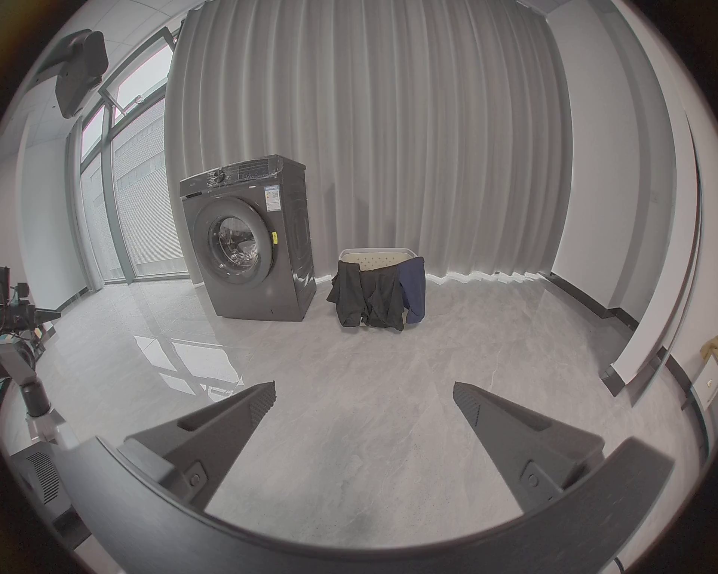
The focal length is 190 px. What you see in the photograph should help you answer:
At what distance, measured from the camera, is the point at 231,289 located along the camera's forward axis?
3.149ft

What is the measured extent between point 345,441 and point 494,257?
162.9 cm

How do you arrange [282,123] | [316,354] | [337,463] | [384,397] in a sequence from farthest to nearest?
[282,123], [316,354], [384,397], [337,463]

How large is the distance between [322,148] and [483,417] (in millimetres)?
1470

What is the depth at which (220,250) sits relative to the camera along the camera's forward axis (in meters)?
0.912

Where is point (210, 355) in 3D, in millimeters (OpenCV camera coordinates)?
(-742, 342, 794)

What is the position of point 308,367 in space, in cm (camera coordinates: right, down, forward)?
(-21.4, 34.1, 76.8)

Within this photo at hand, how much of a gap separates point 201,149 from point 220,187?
82.9 cm

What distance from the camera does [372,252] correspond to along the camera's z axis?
106.6cm

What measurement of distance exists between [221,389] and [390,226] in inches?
52.88

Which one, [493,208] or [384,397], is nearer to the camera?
[384,397]

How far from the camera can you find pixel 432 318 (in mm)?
1054

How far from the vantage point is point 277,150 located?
3.479 ft

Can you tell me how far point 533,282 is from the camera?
1.421m

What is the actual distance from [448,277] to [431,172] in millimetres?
835

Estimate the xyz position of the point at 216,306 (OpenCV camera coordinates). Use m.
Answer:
(-0.869, 0.119, 1.023)

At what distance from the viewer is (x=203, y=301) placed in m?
1.262

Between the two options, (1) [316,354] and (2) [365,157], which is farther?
(2) [365,157]

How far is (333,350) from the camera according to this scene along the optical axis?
2.825ft

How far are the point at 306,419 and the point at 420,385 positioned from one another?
0.431 m

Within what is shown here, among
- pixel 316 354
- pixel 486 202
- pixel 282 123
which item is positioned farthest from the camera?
pixel 486 202

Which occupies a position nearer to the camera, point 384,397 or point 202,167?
point 384,397

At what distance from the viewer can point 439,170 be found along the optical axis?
3.757ft
